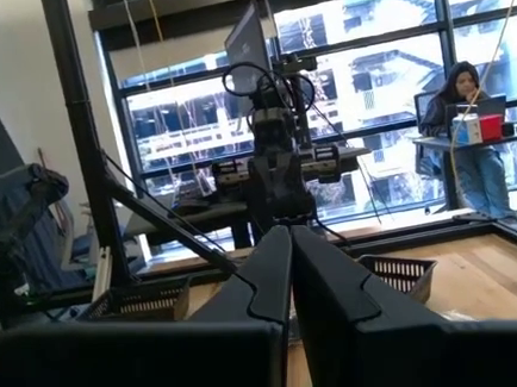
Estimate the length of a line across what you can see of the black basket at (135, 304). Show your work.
Real size ~ 16.1 cm
Edges: (86, 309), (188, 299)
Apparent size = sqrt((188 - 86)**2 + (309 - 299)**2) = 102 px
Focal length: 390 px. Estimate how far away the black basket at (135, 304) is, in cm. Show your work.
Depth = focal length * real size / apparent size = 390 * 16.1 / 102 = 61.6 cm
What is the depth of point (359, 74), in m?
3.444
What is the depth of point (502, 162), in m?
2.539
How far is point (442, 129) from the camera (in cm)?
252.5
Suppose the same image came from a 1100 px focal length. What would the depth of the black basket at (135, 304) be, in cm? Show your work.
Depth = focal length * real size / apparent size = 1100 * 16.1 / 102 = 173.6 cm
